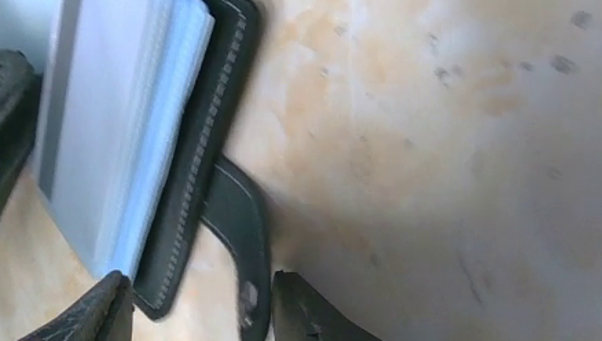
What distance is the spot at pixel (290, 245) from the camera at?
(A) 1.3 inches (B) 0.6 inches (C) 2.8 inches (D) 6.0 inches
(D) 6.0 inches
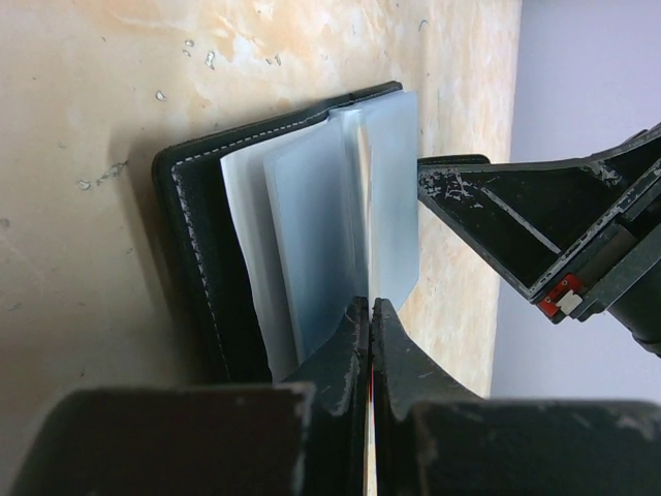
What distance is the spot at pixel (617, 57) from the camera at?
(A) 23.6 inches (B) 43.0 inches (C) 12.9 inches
(A) 23.6 inches
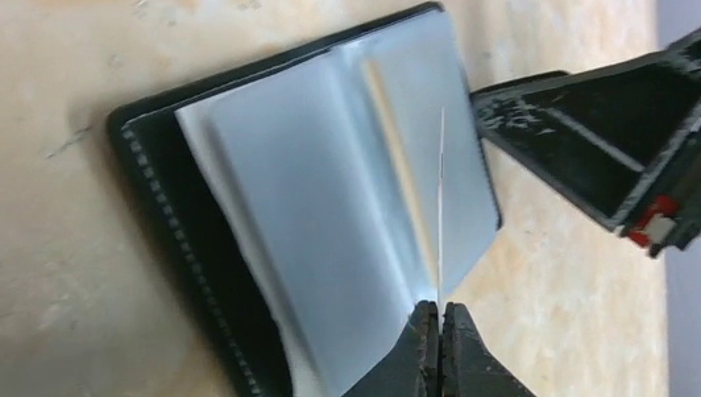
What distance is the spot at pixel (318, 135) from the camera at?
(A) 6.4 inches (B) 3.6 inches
(A) 6.4 inches
